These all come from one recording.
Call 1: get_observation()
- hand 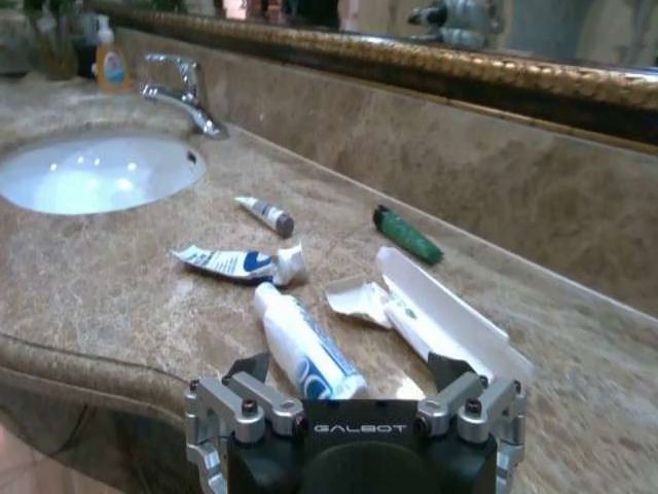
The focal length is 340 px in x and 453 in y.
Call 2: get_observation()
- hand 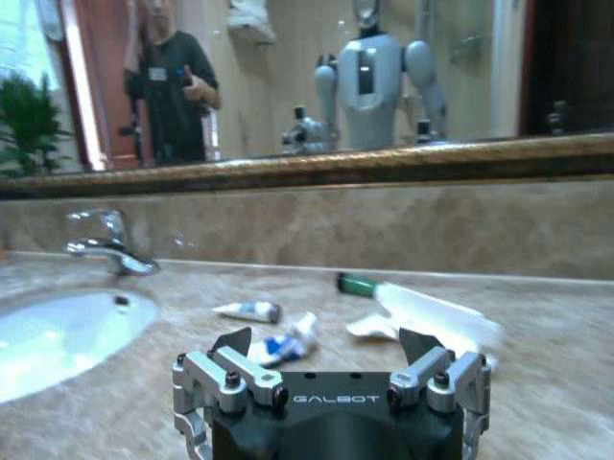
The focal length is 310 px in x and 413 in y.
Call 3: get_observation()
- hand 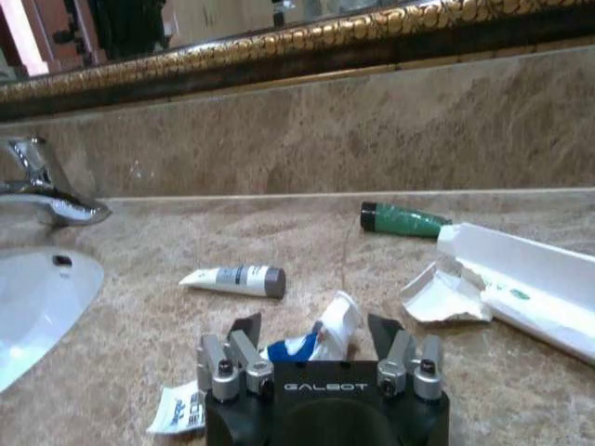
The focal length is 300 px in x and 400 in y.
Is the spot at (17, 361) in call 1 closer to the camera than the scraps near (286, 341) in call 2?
yes

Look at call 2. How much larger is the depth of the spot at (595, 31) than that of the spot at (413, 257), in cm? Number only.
53

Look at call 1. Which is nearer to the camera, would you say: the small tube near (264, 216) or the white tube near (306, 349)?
white tube

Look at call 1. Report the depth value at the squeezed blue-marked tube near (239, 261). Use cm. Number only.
38

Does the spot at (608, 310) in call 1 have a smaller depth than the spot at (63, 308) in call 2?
yes

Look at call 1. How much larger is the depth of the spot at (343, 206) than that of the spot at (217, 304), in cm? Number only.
18

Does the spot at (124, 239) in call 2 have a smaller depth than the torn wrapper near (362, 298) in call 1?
no

